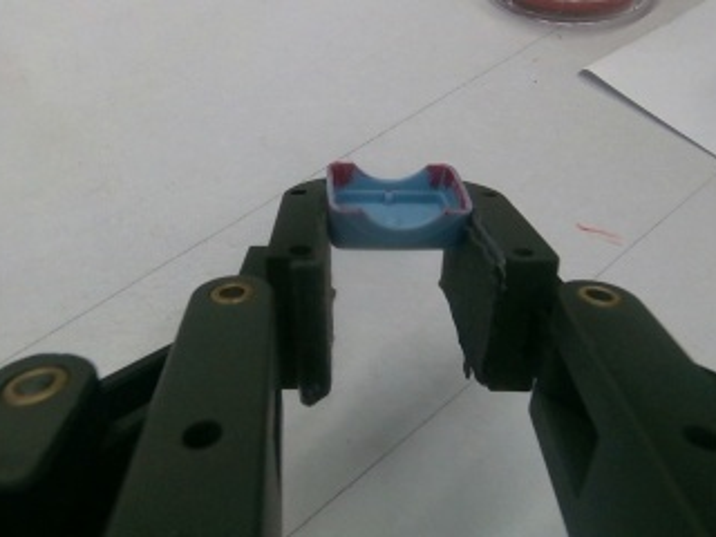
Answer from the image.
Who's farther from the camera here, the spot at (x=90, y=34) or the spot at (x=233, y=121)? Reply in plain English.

In this photo, of the spot at (x=90, y=34) and the spot at (x=233, y=121), the more distant one is the spot at (x=90, y=34).

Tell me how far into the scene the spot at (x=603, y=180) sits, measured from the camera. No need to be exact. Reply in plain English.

Measured from the camera, the spot at (x=603, y=180) is 168 millimeters away.

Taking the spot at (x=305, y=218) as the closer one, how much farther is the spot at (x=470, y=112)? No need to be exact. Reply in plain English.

Seen from the camera, the spot at (x=470, y=112) lies further off than the spot at (x=305, y=218) by about 107 millimeters.

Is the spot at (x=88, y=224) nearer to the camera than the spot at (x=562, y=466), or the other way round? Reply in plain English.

Measured from the camera, the closer of the spot at (x=562, y=466) and the spot at (x=88, y=224) is the spot at (x=562, y=466).

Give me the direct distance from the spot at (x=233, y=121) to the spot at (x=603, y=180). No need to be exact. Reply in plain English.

The distance separating the spot at (x=233, y=121) and the spot at (x=603, y=180) is roughly 143 millimeters.

